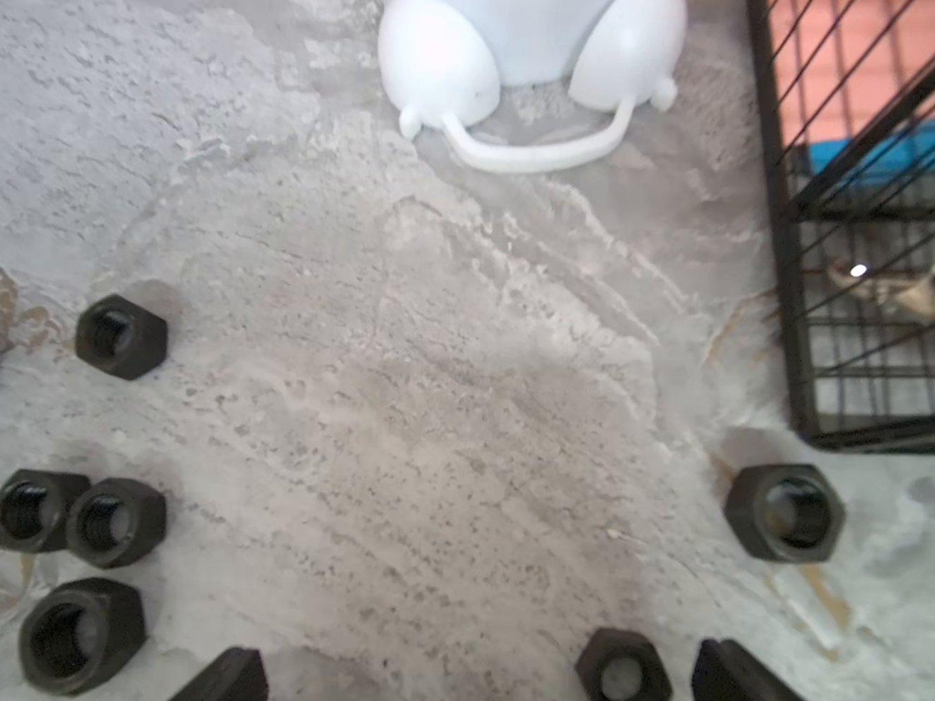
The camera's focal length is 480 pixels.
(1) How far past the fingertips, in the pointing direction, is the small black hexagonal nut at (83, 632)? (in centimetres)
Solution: 1.4 centimetres
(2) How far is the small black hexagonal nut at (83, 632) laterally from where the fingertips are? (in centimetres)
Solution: 9.4 centimetres left
